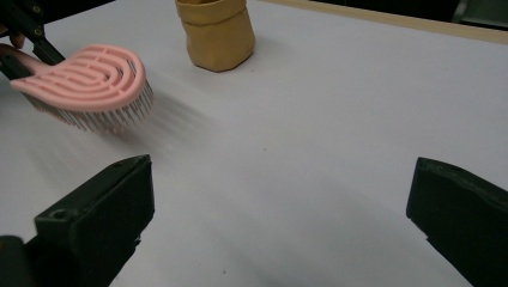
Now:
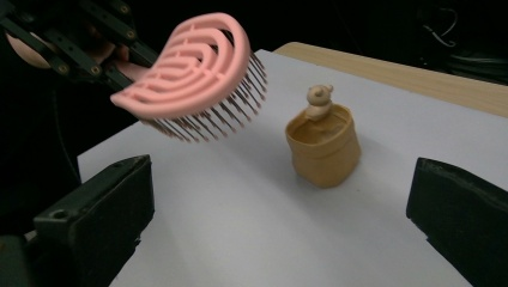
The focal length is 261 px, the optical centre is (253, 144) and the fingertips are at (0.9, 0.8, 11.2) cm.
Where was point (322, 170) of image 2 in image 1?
[216, 44]
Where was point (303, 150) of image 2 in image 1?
[194, 15]
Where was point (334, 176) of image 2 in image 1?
[229, 54]
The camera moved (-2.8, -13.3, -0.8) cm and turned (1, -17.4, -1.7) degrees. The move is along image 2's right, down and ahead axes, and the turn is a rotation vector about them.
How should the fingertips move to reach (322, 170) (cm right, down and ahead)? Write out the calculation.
In image 1: (216, 44)
Lens distortion: small
Without the rotation = (216, 44) rotated by (-1, 17.4, 1.7) degrees = (299, 49)
Disparity in y = 49 - 170 = -121 px
Pixels from centre = 49 - 144 = -95 px
Depth = (focal length · move down - pixels from centre · move ahead) / disparity = (261 · (-13.3) - (-95) · (-0.8)) / (-121) = (-3471.3 - 76) / (-121) = -3547.3 / (-121) = 29.3 cm
Right of the camera ≈ 7.9 cm
Down from the camera ≈ 2.9 cm
From the fingertips = (right, down, depth) - fingertips = (7.9, 2.9, 29.3) - (0.9, 0.8, 11.2) = (7.0, 2.1, 18.1) cm
Between the fingers? no
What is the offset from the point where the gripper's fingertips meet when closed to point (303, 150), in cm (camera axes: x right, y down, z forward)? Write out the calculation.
In image 1: (194, 15)
Lens distortion: small
Without the rotation = (194, 15) rotated by (-1, 17.4, 1.7) degrees = (278, 23)
Disparity in y = 23 - 150 = -127 px
Pixels from centre = 23 - 144 = -121 px
Depth = (focal length · move down - pixels from centre · move ahead) / disparity = (261 · (-13.3) - (-121) · (-0.8)) / (-127) = (-3471.3 - 96.8) / (-127) = -3568.1 / (-127) = 28.1 cm
Right of the camera = (x - centre x) · depth / focal length = (303 - 253) · 28.1 / 261 = 5.4 cm
Down from the camera = (y - centre y) · depth / focal length = (150 - 144) · 28.1 / 261 = 0.6 cm
From the fingertips = (right, down, depth) - fingertips = (5.4, 0.6, 28.1) - (0.9, 0.8, 11.2) = (4.5, -0.2, 16.9) cm
Between the fingers? no
